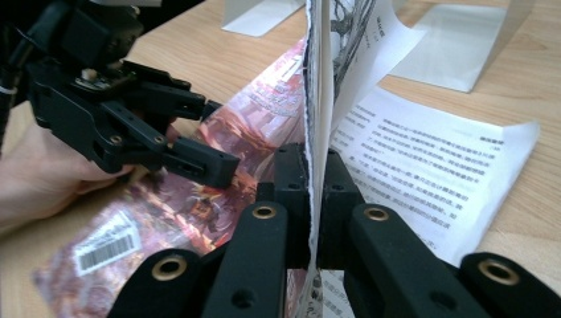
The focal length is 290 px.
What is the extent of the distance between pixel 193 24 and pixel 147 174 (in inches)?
12.03

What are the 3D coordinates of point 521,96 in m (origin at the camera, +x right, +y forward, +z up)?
(0.171, 0.202, 0.044)

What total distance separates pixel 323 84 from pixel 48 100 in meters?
0.16

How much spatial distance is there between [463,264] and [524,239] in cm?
12.3

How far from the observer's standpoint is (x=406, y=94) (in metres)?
0.23

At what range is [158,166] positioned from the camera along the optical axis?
0.17 metres

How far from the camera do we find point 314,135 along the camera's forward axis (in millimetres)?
80

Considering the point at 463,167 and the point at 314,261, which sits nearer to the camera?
the point at 314,261

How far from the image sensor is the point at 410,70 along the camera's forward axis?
247 millimetres

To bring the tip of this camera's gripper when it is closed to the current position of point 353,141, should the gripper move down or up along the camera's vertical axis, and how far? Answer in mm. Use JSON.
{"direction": "up", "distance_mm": 20}

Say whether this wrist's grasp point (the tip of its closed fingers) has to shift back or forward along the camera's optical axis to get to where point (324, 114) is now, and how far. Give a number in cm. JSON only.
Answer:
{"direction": "back", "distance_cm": 3.0}

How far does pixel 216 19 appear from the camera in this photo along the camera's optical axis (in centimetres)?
43.4

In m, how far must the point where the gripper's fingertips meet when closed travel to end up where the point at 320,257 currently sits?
0.04

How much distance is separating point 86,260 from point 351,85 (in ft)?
0.66

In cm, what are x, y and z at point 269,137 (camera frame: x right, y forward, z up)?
(-0.7, 19.8, 1.5)

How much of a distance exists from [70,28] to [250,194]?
0.14 meters

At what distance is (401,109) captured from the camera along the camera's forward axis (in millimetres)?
222

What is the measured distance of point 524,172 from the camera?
166 millimetres

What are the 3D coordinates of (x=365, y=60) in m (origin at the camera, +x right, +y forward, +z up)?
(0.041, 0.138, 0.047)

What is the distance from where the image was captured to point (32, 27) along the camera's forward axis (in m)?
0.15

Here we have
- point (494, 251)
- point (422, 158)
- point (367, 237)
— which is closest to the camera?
point (367, 237)

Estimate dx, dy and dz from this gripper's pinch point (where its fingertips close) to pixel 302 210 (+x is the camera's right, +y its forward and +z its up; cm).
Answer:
(-0.3, -3.1, -0.8)

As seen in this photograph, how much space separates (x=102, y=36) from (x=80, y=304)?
161 mm

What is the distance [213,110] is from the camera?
220 mm

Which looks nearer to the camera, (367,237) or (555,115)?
(367,237)

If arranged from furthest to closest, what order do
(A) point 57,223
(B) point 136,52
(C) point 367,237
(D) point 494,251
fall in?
(B) point 136,52 > (A) point 57,223 > (D) point 494,251 > (C) point 367,237

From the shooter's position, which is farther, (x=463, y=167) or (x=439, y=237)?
(x=463, y=167)
